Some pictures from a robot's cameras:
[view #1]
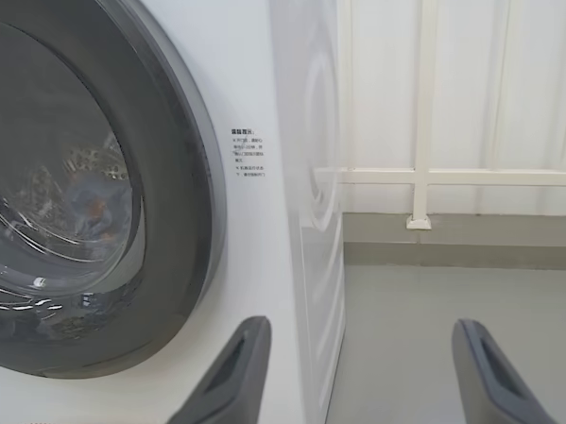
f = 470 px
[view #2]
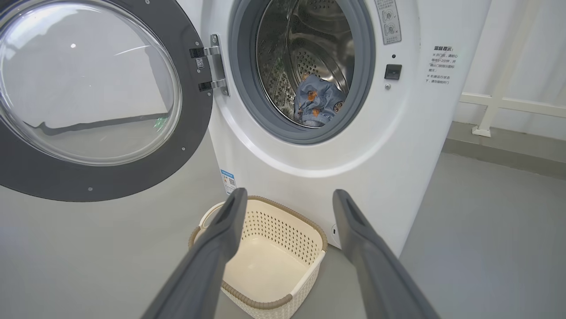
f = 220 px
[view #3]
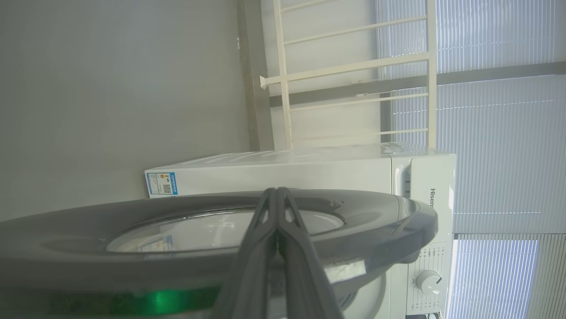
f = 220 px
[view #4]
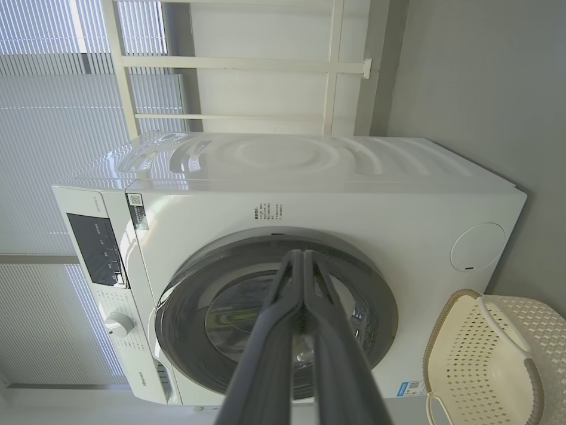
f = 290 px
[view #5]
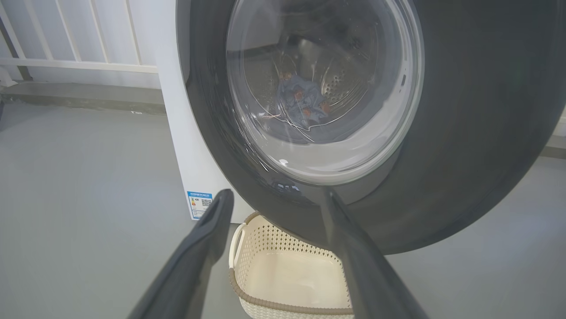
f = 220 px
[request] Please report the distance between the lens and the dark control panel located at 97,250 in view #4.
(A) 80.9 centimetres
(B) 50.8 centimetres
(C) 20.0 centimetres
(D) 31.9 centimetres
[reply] B
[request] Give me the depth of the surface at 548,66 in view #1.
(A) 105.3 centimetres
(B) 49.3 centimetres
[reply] A
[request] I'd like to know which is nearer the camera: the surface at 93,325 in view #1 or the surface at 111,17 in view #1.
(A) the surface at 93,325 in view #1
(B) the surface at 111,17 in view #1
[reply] B
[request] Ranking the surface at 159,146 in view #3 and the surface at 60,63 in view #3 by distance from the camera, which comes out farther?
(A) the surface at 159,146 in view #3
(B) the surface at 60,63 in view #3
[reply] A
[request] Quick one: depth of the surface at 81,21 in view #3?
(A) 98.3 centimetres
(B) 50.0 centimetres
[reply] B
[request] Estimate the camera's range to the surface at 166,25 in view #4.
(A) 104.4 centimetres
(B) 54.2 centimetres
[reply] A
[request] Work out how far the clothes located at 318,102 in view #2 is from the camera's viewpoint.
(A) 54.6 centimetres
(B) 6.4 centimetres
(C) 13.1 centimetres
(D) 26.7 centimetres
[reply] A
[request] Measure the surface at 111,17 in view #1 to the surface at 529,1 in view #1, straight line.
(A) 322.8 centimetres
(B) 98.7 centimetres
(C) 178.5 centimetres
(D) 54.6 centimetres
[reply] B
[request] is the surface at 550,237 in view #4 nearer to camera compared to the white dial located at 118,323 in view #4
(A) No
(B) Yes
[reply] B
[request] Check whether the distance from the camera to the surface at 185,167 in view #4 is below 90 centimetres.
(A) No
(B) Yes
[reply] B
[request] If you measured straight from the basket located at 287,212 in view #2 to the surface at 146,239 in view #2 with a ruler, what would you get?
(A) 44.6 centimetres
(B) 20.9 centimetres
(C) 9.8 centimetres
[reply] A
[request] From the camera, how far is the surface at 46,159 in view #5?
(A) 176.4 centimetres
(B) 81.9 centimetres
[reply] B
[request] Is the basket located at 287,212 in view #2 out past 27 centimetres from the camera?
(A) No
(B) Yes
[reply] B
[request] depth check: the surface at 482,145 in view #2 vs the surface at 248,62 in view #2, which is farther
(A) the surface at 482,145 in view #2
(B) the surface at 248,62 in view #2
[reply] A
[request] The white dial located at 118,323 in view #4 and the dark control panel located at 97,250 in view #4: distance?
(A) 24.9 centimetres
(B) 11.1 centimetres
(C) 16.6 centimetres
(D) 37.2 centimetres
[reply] C
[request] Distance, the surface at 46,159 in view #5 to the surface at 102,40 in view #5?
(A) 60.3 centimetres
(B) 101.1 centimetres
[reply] A
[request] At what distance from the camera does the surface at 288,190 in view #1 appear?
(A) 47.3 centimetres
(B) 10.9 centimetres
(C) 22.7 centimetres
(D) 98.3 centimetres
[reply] A
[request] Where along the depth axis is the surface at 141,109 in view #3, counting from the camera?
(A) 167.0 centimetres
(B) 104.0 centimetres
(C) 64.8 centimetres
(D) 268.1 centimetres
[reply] C
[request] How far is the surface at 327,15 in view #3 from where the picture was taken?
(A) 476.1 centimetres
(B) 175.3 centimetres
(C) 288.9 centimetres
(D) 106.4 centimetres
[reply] D
